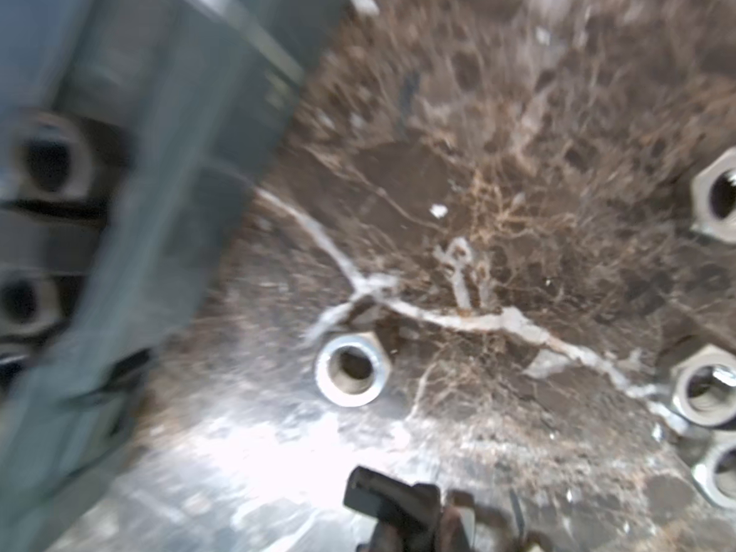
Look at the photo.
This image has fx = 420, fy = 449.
Q1. Tell me how far into the scene the surface at (530, 305) sits, measured from the camera.
A. 0.06 m B. 0.12 m
A1. B. 0.12 m

Q2. Tell me how far into the scene the surface at (103, 405) sits, measured from the camera.
A. 0.02 m B. 0.06 m C. 0.03 m D. 0.11 m
A2. D. 0.11 m

Q3. Tell me how far into the scene the surface at (368, 428) sits, measured from the camera.
A. 0.22 m B. 0.14 m
A3. B. 0.14 m

Q4. Tell me how far into the scene the surface at (394, 412) sits, measured from the camera.
A. 0.41 m B. 0.14 m C. 0.28 m D. 0.20 m
A4. B. 0.14 m

Q5. Tell me how far into the scene the surface at (495, 78) sits, measured from the camera.
A. 0.04 m B. 0.21 m C. 0.06 m D. 0.12 m
A5. D. 0.12 m

Q6. Tell me how far into the scene the surface at (653, 526) sits, measured from the camera.
A. 0.13 m B. 0.07 m C. 0.04 m D. 0.02 m
A6. A. 0.13 m

